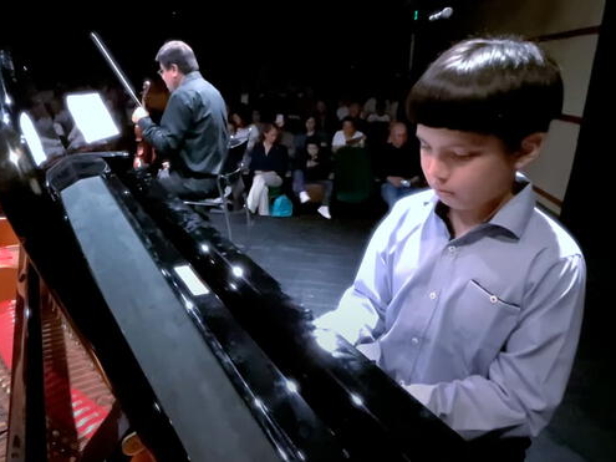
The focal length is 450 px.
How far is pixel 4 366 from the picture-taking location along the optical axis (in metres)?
1.48

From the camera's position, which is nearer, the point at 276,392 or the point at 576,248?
the point at 276,392

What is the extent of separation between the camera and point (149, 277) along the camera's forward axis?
96 cm

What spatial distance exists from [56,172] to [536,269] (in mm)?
1452

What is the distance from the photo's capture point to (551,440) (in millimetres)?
2409

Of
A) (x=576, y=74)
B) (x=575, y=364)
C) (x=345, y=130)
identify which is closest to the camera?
(x=575, y=364)

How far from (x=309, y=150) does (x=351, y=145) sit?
84 centimetres

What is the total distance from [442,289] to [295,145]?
21.3 ft

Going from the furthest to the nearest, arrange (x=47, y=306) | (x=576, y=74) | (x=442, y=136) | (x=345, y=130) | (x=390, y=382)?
(x=345, y=130), (x=576, y=74), (x=47, y=306), (x=442, y=136), (x=390, y=382)

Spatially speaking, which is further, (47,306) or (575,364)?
(575,364)

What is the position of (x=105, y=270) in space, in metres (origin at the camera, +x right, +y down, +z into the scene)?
(-0.43, 0.08, 0.95)

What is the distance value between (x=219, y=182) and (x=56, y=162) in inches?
91.6

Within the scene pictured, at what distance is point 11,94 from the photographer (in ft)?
3.88

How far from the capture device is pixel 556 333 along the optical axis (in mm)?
903

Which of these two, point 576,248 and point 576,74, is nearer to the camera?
point 576,248

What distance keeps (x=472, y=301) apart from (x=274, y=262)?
11.5 feet

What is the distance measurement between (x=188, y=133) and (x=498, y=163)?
316cm

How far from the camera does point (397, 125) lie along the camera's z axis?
5884 millimetres

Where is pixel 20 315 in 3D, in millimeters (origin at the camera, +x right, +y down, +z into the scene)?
(-694, 204, 1064)

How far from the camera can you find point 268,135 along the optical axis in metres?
6.36

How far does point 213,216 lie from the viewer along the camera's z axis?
5.74 meters

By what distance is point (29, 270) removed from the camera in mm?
1128

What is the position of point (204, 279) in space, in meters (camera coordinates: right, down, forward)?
(-0.23, 0.11, 1.02)
